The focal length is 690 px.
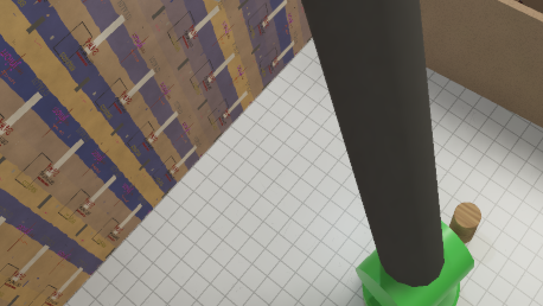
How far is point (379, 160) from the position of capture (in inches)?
19.52

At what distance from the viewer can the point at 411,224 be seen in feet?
1.931

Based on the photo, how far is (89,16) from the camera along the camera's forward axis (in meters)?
1.085

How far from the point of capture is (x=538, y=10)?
82.4 centimetres

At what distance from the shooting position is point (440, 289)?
72.6cm
